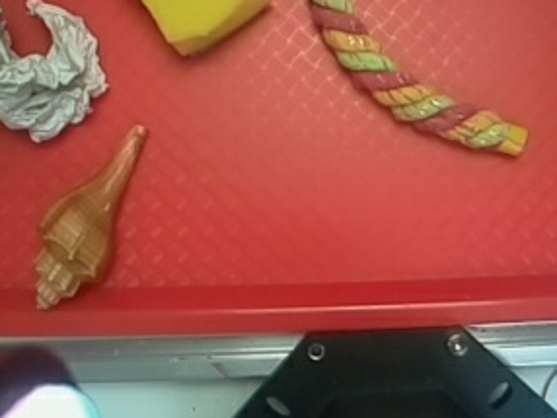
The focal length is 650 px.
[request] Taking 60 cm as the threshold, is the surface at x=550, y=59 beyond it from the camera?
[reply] no
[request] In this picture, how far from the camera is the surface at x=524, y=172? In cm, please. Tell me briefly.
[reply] In this image, the depth of the surface at x=524, y=172 is roughly 28.3 cm.
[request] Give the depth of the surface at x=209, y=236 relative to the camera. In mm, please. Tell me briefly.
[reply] The surface at x=209, y=236 appears at a camera distance of 293 mm.
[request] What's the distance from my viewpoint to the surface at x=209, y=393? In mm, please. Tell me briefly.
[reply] Along the camera's viewing axis, the surface at x=209, y=393 is 295 mm out.
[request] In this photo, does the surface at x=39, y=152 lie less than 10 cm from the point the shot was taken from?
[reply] no
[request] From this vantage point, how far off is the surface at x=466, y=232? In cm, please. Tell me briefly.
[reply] From the viewpoint of this photo, the surface at x=466, y=232 is 28.5 cm away.
